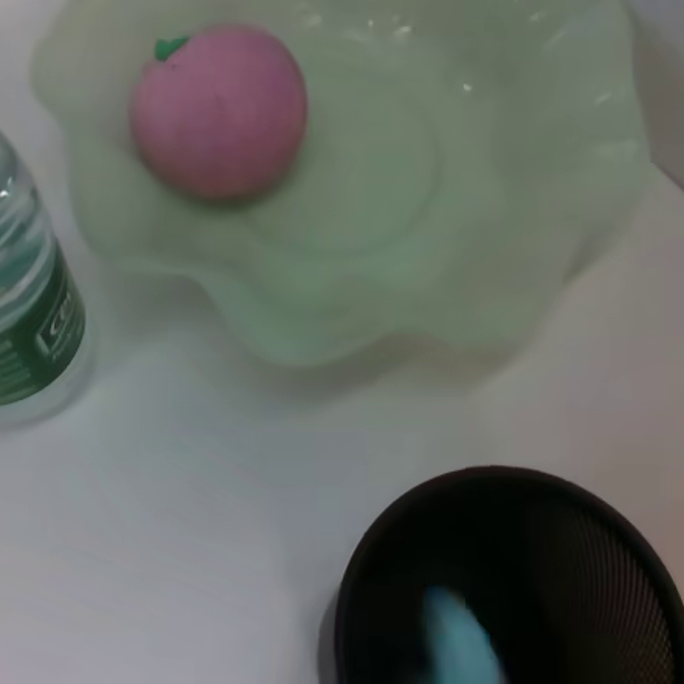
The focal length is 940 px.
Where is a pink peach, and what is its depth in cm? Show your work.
Position in the image: (221, 107)
Endpoints: (147, 163), (299, 71)
Size in pixels = √((299 - 147)² + (163 - 71)²) = 178 px
Actual size ≈ 6.5 cm
Depth = focal length × actual size / size in pixels = 940 × 6.5 / 178 = 34.3 cm
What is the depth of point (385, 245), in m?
0.367
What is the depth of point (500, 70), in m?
0.379
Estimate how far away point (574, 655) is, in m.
0.248
